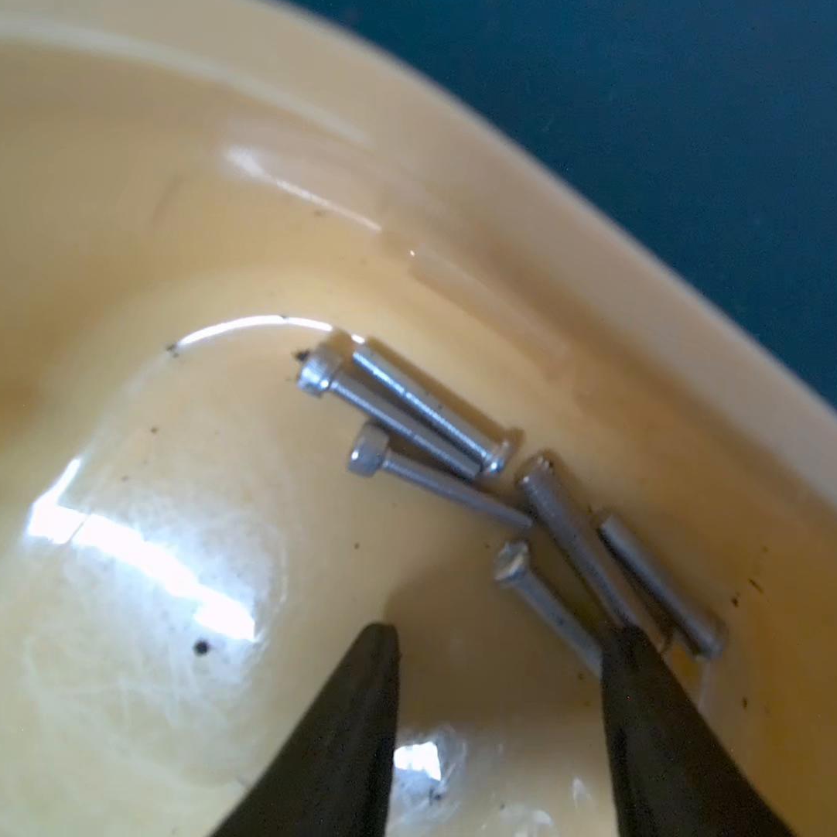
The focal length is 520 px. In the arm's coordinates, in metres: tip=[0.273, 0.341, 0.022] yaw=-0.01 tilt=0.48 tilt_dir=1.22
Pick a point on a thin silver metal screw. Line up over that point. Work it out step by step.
Thin silver metal screw: pixel (518, 577)
Spot straight below the gripper: (475, 644)
Error right in the image ≈ 0.008 m
Error up in the image ≈ 0.013 m
Image right, in the arm's axes = (cos(yaw), sin(yaw)) = (cos(-0.01), sin(-0.01)) = (1.000, -0.010)
Image up, in the arm's axes = (-sin(yaw), cos(yaw)) = (0.010, 1.000)
Move = error right × image right + error up × image up = 0.008 × (1.000, -0.010) + 0.013 × (0.010, 1.000) = (0.008, 0.013) m
New position = tip + move = (0.273, 0.341) + (0.008, 0.013) = (0.281, 0.354) m
Length of the move = √(0.008² + 0.013²) = 0.015 m
Lined up before the move (within 0.02 m)? 0.015 < 0.02, so yes
